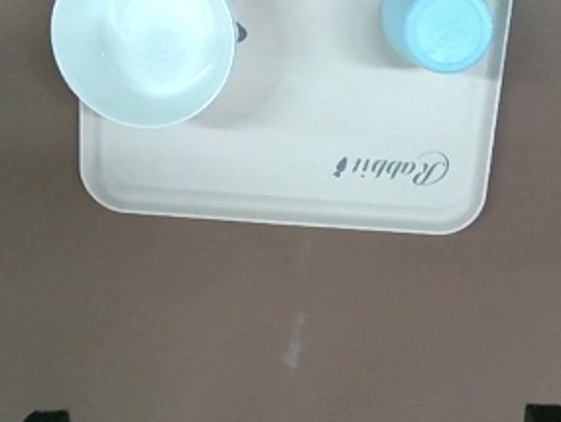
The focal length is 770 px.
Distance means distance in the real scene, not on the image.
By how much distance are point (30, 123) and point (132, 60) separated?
0.099 m

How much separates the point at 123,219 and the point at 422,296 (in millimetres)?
243

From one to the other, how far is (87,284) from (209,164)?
141mm

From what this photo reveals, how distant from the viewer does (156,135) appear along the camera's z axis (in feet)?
1.895

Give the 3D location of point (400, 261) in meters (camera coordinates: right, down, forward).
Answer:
(0.096, 0.039, 0.604)

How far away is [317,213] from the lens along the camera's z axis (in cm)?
59.2

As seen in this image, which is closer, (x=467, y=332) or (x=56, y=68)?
(x=56, y=68)

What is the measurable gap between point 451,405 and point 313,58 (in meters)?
0.314

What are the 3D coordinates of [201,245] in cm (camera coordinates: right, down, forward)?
(-6.0, 2.5, 60.9)

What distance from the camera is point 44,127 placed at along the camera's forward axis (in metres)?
0.582

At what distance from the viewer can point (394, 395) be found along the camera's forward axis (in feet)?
2.121

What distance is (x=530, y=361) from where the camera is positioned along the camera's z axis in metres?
0.630

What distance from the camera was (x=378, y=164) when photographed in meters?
0.576

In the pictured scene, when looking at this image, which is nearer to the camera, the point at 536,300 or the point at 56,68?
the point at 56,68

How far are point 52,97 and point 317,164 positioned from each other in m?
0.202

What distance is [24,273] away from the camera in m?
0.625

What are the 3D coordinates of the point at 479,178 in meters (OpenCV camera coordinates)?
(0.153, -0.025, 0.575)

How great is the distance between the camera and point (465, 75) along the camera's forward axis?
0.549 meters

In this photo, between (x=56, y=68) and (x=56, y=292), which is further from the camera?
(x=56, y=292)

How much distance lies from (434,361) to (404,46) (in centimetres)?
28.6

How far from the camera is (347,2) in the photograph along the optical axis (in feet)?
1.758
